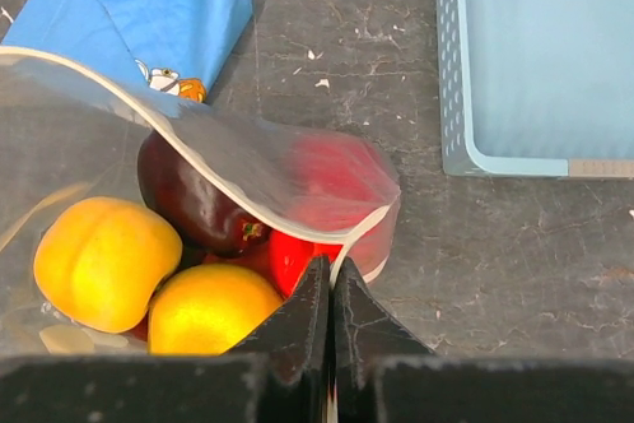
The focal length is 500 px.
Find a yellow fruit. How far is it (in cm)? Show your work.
Pixel: (102, 261)
Opposite edges: (68, 314), (140, 205)
Apparent size = √((140 − 68)² + (314 − 205)²) = 131 px
Physical size ≈ 5.8 cm
Depth = focal length × physical size ÷ apparent size = 500 × 5.8 ÷ 131 = 22.1 cm
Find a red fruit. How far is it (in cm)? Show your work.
Pixel: (206, 218)
Opposite edges: (138, 159), (244, 250)
Apparent size = √((244 − 138)² + (250 − 159)²) = 140 px
Physical size ≈ 6.9 cm
Depth = focal length × physical size ÷ apparent size = 500 × 6.9 ÷ 140 = 24.6 cm
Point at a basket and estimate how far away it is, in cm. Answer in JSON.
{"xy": [591, 23], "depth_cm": 41.0}
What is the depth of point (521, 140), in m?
0.392
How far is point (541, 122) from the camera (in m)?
0.395
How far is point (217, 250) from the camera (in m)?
0.252
